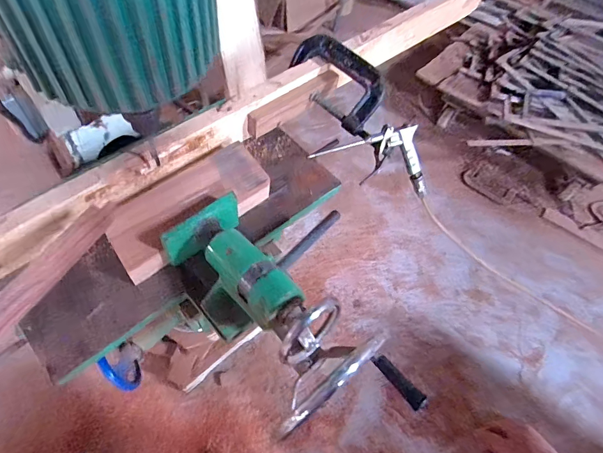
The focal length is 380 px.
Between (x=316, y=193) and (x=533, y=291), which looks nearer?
(x=316, y=193)

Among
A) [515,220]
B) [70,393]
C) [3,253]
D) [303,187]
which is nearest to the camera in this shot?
[3,253]

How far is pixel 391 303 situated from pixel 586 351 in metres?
0.724

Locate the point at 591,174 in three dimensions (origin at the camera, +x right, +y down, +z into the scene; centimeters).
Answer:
(122.3, -21.4, 175.3)

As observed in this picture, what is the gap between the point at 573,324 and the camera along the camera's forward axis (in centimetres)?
153.1

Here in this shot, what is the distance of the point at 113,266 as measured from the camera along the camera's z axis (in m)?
0.538

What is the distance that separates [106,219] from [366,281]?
1219 millimetres

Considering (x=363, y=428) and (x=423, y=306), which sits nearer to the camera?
(x=363, y=428)

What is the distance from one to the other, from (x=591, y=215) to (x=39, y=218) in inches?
82.38

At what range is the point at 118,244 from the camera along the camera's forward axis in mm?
506

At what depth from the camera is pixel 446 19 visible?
2.999ft

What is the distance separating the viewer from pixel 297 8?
2.165 metres

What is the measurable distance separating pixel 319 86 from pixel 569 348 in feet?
4.660

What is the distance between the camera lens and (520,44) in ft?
6.394

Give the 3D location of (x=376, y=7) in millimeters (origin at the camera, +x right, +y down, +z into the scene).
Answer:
(422, -1252, 2362)

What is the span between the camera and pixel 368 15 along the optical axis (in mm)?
2356

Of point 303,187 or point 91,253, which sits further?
point 303,187

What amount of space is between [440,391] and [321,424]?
457mm

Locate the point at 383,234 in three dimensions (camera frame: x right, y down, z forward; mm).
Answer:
(346, 41, 1676)

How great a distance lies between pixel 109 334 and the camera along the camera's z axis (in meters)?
0.494

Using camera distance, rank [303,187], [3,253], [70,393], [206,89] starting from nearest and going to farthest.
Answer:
[3,253]
[303,187]
[70,393]
[206,89]

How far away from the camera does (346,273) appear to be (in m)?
1.559

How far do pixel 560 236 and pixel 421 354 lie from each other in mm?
887
